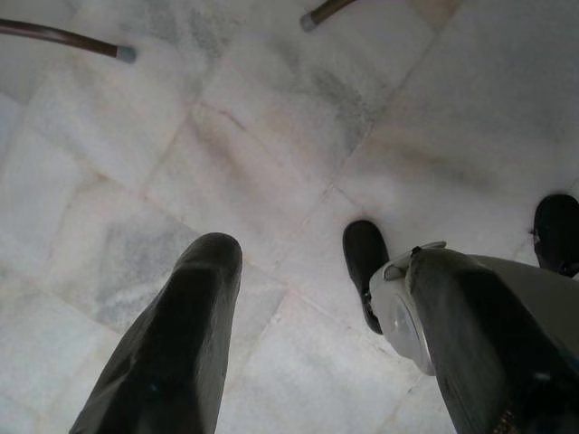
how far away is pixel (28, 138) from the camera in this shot Around 67.4cm.
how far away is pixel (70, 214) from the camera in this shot Around 68.4cm.
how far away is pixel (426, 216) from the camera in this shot Around 62.7cm.
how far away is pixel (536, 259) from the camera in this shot Around 61.6cm.
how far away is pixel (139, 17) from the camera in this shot Around 63.8cm.
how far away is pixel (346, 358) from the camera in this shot Around 65.7cm.
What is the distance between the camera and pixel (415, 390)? Around 65.1cm.
